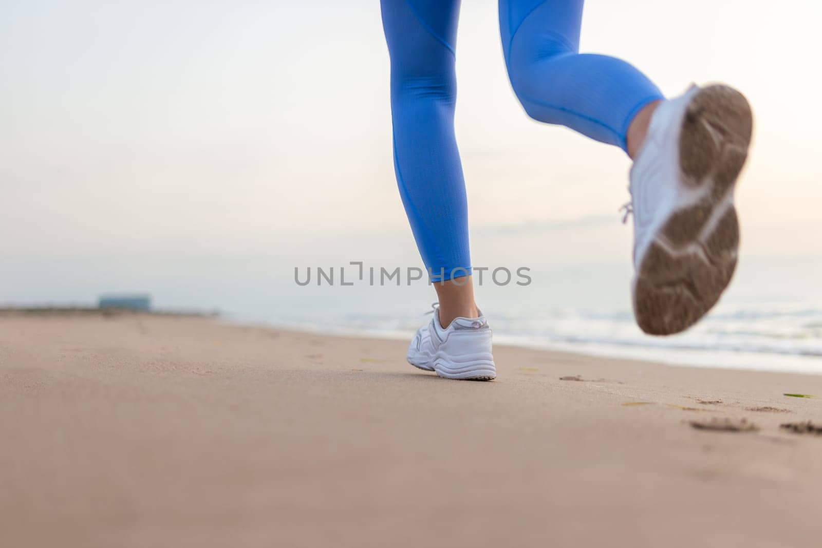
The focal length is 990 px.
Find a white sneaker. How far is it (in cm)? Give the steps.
Position in the image: (687, 205)
Edge pixels: (665, 334), (707, 87)
Size in the image = √((707 − 665)² + (334 − 87)²) = 251 px
Actual size ≈ 25.5 cm
Depth = focal length × actual size ÷ size in the image = 990 × 25.5 ÷ 251 = 100.6 cm
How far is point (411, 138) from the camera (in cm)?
139.1
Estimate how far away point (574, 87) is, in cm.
113.1
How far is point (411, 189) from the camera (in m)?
1.397
